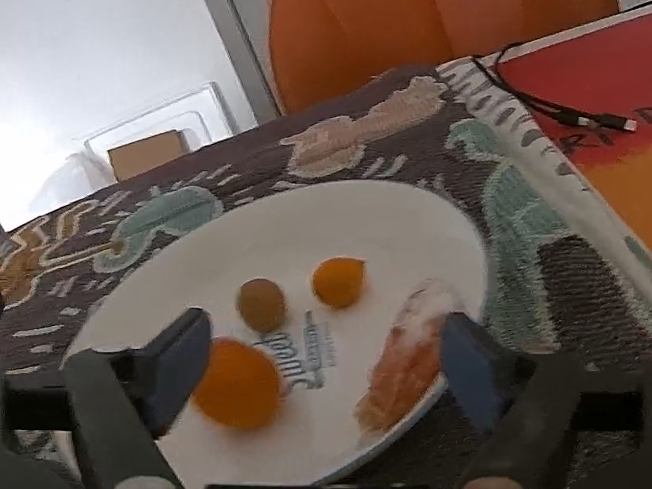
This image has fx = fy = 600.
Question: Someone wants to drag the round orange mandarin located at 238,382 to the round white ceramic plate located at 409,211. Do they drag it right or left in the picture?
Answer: right

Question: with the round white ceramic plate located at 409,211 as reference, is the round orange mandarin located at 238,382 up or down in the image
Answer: down

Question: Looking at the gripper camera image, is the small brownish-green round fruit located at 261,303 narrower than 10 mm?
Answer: no

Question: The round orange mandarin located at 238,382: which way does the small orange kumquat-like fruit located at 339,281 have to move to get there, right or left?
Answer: left

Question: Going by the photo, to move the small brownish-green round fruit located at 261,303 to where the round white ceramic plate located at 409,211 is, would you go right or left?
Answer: right

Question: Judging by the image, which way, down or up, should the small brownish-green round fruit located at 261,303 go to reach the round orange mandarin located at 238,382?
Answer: down

